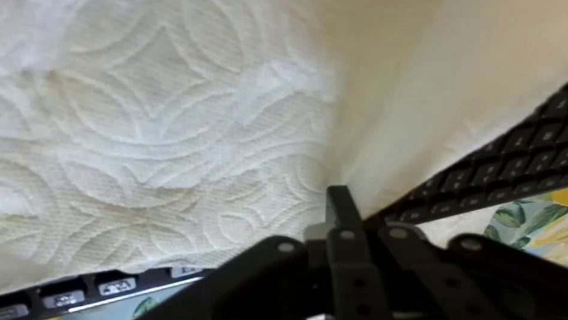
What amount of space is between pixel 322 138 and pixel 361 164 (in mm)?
19

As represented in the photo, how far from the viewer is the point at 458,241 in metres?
0.124

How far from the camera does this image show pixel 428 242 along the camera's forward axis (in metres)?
0.126

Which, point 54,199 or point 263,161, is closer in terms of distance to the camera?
point 54,199

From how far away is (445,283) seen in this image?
0.098 m

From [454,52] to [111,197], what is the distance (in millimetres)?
126

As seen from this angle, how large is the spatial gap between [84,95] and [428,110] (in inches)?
4.53

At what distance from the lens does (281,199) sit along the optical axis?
0.574 ft

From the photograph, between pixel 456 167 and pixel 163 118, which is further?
pixel 456 167

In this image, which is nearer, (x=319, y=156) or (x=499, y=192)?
(x=319, y=156)

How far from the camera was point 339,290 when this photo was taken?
0.095 metres

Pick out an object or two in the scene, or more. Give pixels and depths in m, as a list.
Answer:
- towel [154,92]: 0.127 m

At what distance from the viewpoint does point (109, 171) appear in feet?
0.441

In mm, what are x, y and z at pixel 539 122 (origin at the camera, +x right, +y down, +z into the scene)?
(123, -18, 217)

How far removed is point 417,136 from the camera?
164 mm

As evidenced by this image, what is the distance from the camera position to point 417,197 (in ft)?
0.734

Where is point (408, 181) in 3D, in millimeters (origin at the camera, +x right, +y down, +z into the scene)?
(47, 8, 168)
